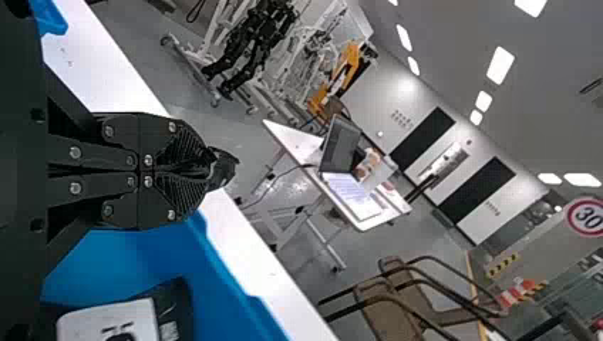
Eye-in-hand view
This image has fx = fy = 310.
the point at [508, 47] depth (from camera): 401.7cm
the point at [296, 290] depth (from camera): 46.2cm
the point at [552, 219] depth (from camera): 663.4cm
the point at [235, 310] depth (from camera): 27.7cm
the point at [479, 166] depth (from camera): 803.1cm
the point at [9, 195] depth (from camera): 8.0cm
